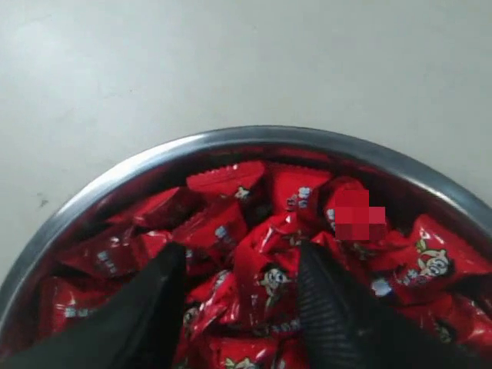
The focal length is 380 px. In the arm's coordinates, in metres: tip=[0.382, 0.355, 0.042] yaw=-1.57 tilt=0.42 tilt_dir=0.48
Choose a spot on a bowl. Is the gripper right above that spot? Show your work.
Bowl: at (403, 184)
Where the gripper would land: (258, 249)
Error right in the picture ≈ 0.054 m
Error up in the picture ≈ 0.028 m
Picture right, in the arm's axes = (cos(yaw), sin(yaw)) = (cos(-1.57), sin(-1.57)) = (0.001, -1.000)
Picture up, in the arm's axes = (-sin(yaw), cos(yaw)) = (1.000, 0.001)
Move = error right × picture right + error up × picture up = 0.054 × (0.001, -1.000) + 0.028 × (1.000, 0.001) = (0.028, -0.054) m
New position = tip + move = (0.382, 0.355) + (0.028, -0.054) = (0.410, 0.301) m
Length of the move = √(0.028² + (-0.054)²) = 0.061 m
Lined up (within 0.02 m)? 0.061 ≥ 0.02, so no
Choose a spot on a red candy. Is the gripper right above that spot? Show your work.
Red candy: at (104, 257)
Where the gripper would land: (258, 249)
Error right in the picture ≈ -0.064 m
Error up in the picture ≈ -0.005 m
Picture right, in the arm's axes = (cos(yaw), sin(yaw)) = (cos(-1.57), sin(-1.57)) = (0.001, -1.000)
Picture up, in the arm's axes = (-sin(yaw), cos(yaw)) = (1.000, 0.001)
Move = error right × picture right + error up × picture up = -0.064 × (0.001, -1.000) + (-0.005) × (1.000, 0.001) = (-0.005, 0.064) m
New position = tip + move = (0.382, 0.355) + (-0.005, 0.064) = (0.377, 0.419) m
Length of the move = √((-0.005)² + 0.064²) = 0.064 m
Lined up (within 0.02 m)? 0.064 ≥ 0.02, so no
